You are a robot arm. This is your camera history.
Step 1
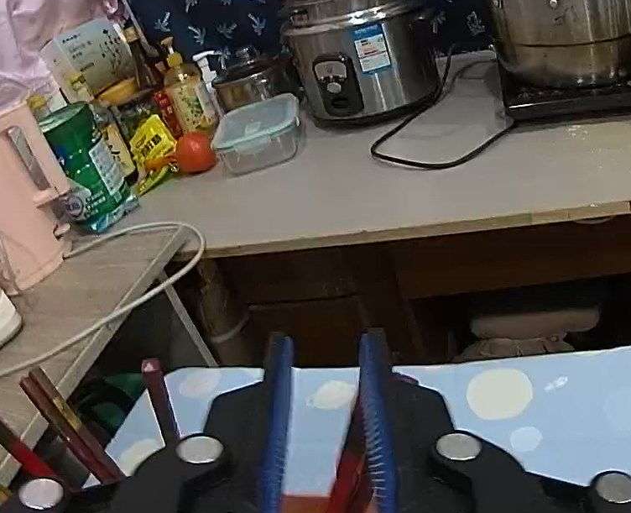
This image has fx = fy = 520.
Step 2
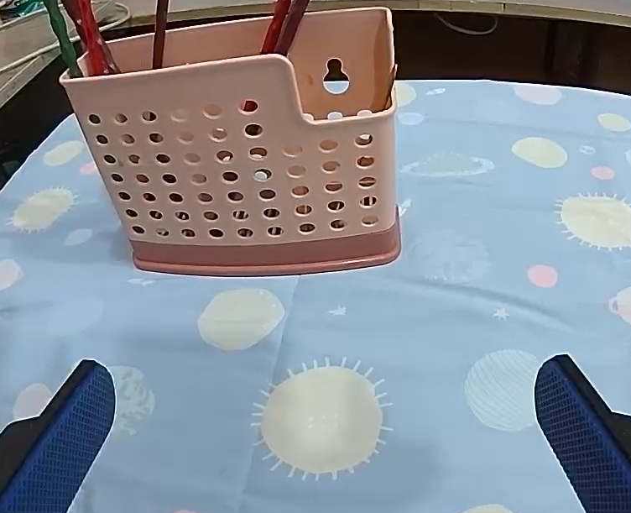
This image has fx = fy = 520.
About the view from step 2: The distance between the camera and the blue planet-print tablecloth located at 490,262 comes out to 12.6 inches.
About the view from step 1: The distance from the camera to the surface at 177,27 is 45.9 inches.
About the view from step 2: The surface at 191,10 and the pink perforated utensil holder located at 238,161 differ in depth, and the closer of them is the pink perforated utensil holder located at 238,161.
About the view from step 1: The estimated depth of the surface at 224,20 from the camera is 44.5 inches.
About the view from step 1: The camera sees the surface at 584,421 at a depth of 13.6 inches.
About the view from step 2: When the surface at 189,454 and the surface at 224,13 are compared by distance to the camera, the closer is the surface at 189,454.
